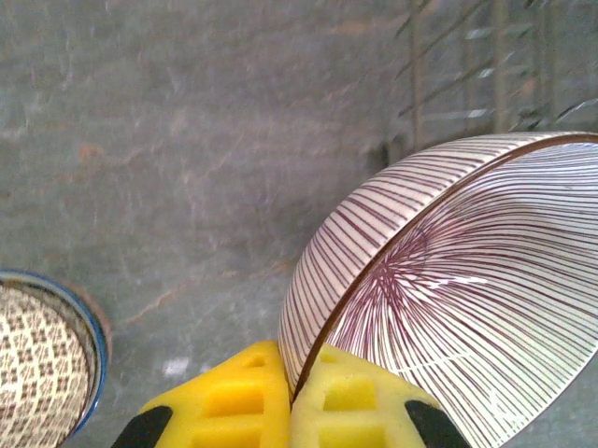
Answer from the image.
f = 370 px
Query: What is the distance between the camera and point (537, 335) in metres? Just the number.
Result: 0.130
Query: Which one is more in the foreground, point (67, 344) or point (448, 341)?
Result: point (448, 341)
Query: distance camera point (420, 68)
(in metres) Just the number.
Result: 0.314
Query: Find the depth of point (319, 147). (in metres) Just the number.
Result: 0.310
